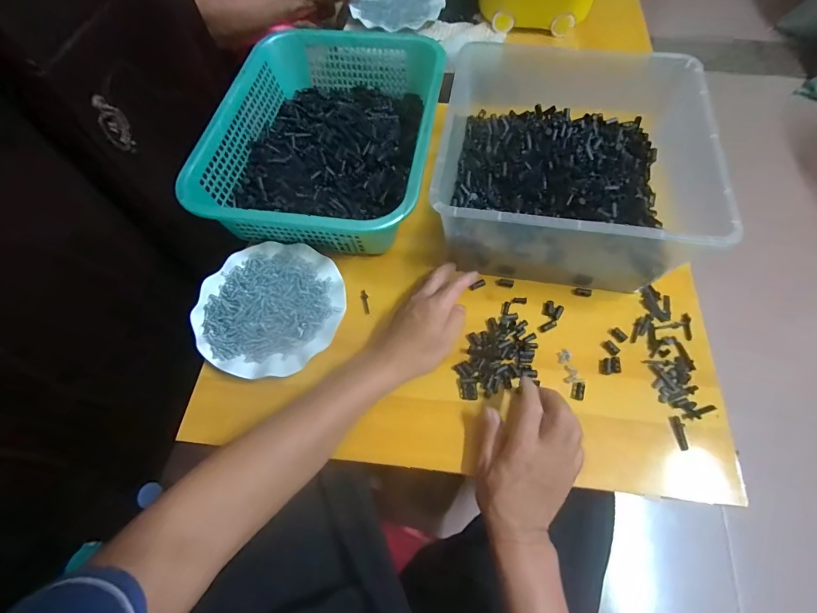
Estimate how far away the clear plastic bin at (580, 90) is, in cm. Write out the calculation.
Opposite edges: (428, 194), (734, 194)
True span ≈ 39.5 cm
Span in the image = 734 − 428 = 306 px
Focal length ≈ 400 px
Distance = focal length × true span ÷ span in the image = 400 × 39.5 ÷ 306 = 51.6 cm
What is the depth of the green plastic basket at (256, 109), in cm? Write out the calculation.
Opposite edges: (182, 166), (424, 166)
True span ≈ 35.8 cm
Span in the image = 424 − 182 = 242 px
Distance = focal length × true span ÷ span in the image = 400 × 35.8 ÷ 242 = 59.2 cm
